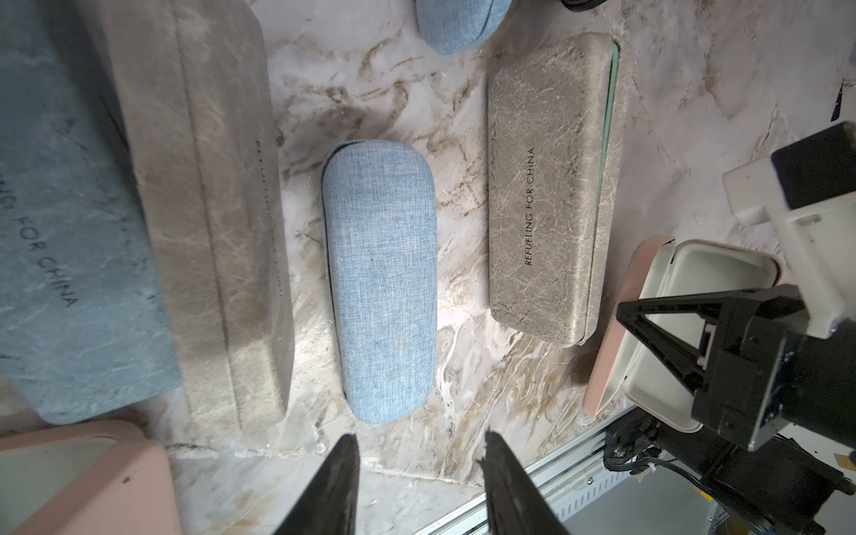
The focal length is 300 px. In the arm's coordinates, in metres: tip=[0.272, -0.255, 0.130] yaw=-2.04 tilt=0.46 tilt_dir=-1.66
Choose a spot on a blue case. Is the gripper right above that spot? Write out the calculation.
Blue case: at (376, 175)
Spot straight below the gripper: (363, 336)
Offset right in the image ~ 0.012 m
Offset up in the image ~ 0.078 m
Image right, in the arm's axes = (cos(yaw), sin(yaw)) = (cos(-2.04), sin(-2.04)) = (-0.452, -0.892)
Image up, in the arm's axes = (-sin(yaw), cos(yaw)) = (0.892, -0.452)
Move = offset right * image right + offset up * image up = 0.012 * (-0.452, -0.892) + 0.078 * (0.892, -0.452) = (0.064, -0.046) m
New position = tip + move = (0.272, -0.255) + (0.064, -0.046) = (0.336, -0.301) m
Distance to move = sqrt(0.064**2 + (-0.046)**2) = 0.079 m
Lined up (within 0.02 m)? 0.079 >= 0.02, so no
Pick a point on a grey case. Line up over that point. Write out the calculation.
Grey case: at (557, 95)
Spot straight below the gripper: (363, 336)
Offset right in the image ~ 0.106 m
Offset up in the image ~ 0.114 m
Image right, in the arm's axes = (cos(yaw), sin(yaw)) = (cos(-2.04), sin(-2.04)) = (-0.452, -0.892)
Image up, in the arm's axes = (-sin(yaw), cos(yaw)) = (0.892, -0.452)
Move = offset right * image right + offset up * image up = 0.106 * (-0.452, -0.892) + 0.114 * (0.892, -0.452) = (0.054, -0.146) m
New position = tip + move = (0.272, -0.255) + (0.054, -0.146) = (0.326, -0.401) m
Distance to move = sqrt(0.054**2 + (-0.146)**2) = 0.156 m
Lined up before moving (within 0.02 m)? 0.156 >= 0.02, so no
